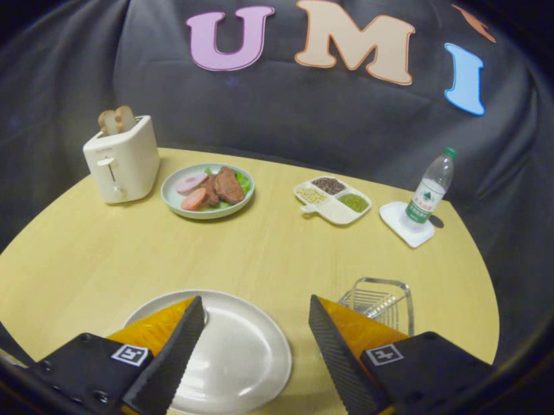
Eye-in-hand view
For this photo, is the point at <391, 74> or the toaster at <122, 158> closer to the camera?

Looking at the point at <391, 74> and the toaster at <122, 158>, the camera sits closer to the toaster at <122, 158>.

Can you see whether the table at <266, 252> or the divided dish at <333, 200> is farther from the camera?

Of the table at <266, 252> and the divided dish at <333, 200>, the more remote from the camera is the divided dish.

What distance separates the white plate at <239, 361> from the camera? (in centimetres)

The camera is separated from the white plate at <239, 361> by 19.7 centimetres.

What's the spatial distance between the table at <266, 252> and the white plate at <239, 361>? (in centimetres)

The 3D distance between the table at <266, 252> and the white plate at <239, 361> comes to 20.9 centimetres.

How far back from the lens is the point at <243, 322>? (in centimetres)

The point at <243, 322> has a depth from the camera of 24.2 centimetres.

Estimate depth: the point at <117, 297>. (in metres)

The point at <117, 297> is at a depth of 0.240 metres.

